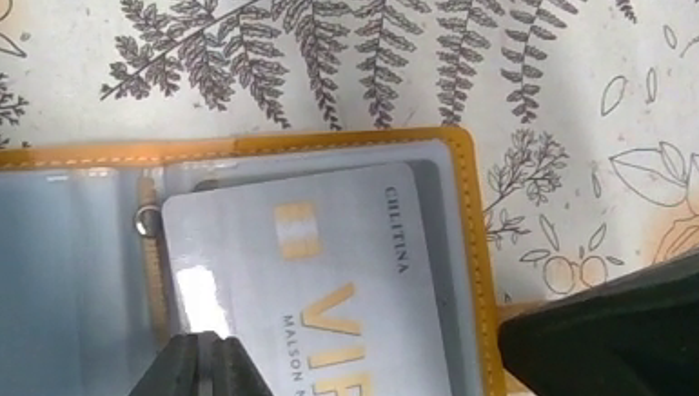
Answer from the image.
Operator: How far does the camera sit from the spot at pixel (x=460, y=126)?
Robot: The depth is 19.3 centimetres.
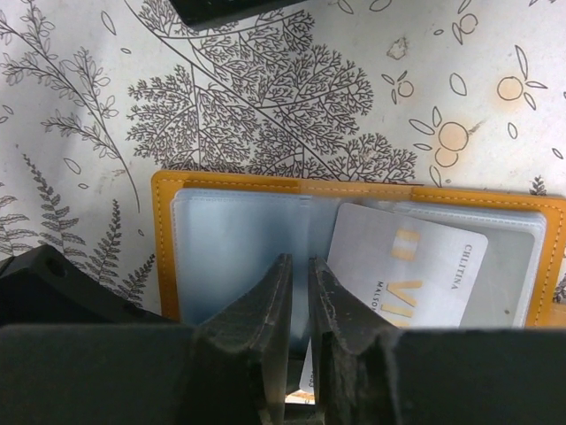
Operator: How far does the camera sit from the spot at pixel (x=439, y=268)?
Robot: The depth is 14.7 centimetres.
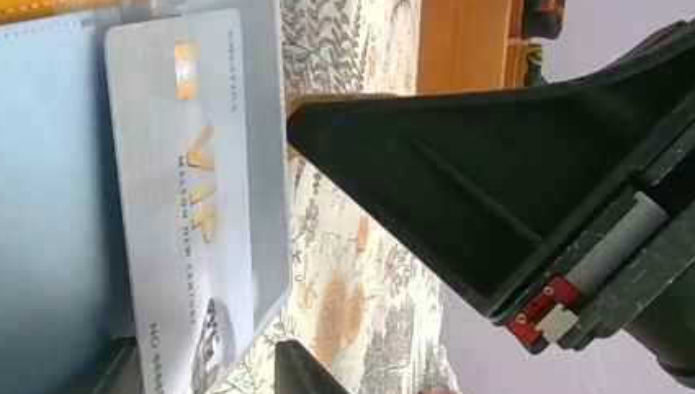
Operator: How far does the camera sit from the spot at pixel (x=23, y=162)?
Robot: The depth is 9.7 centimetres.
